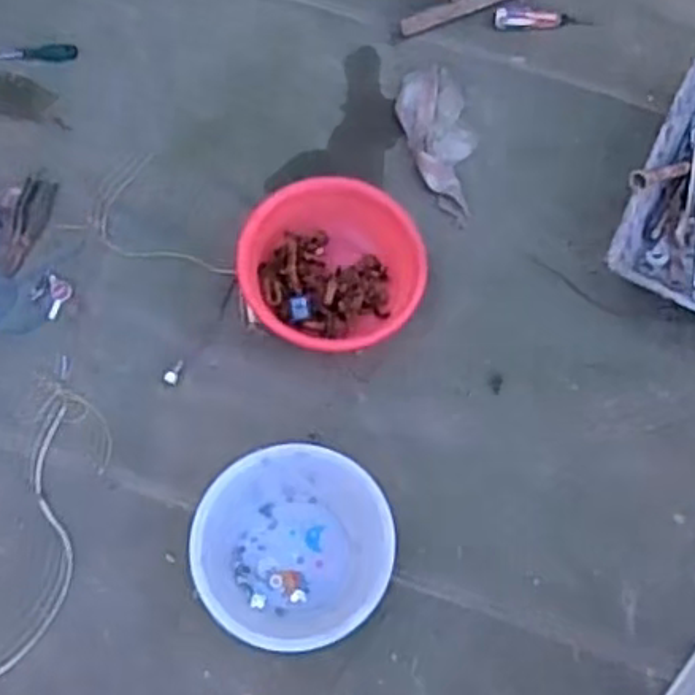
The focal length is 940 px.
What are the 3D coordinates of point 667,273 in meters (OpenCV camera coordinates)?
(0.476, -0.110, 1.391)

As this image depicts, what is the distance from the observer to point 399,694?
3.889 ft

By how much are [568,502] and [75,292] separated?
74.4 centimetres

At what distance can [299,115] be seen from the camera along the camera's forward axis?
1.45 metres

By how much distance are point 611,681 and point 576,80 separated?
3.088ft

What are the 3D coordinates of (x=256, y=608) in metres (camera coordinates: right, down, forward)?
(-0.116, 0.333, 1.216)

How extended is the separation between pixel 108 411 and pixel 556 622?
650 millimetres

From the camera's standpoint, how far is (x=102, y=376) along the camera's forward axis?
1.31 m

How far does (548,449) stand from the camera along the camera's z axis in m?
1.28

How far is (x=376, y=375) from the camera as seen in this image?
1316 mm

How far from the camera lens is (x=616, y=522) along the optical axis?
4.064 feet

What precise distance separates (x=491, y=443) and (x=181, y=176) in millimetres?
595

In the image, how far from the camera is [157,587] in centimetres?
122.3

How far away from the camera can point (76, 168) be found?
1.40 m

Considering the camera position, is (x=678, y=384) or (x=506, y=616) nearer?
(x=506, y=616)

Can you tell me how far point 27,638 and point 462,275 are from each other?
2.507 ft

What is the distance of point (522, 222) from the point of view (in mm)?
1394

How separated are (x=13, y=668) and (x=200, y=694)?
0.23 m

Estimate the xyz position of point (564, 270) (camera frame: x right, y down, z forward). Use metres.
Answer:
(0.321, -0.114, 1.386)

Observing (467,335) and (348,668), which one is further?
(467,335)
